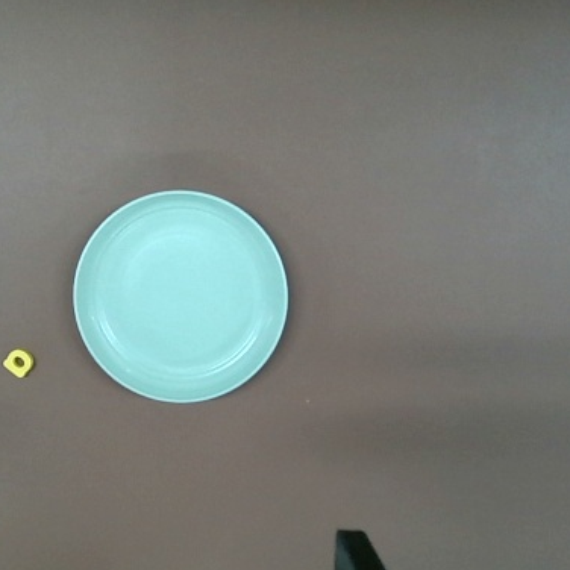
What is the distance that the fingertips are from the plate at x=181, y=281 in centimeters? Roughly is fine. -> 41cm
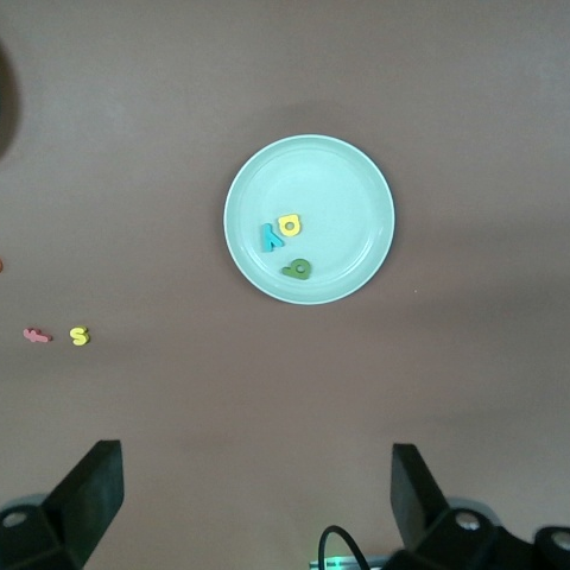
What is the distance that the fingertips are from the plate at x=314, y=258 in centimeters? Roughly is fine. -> 42cm
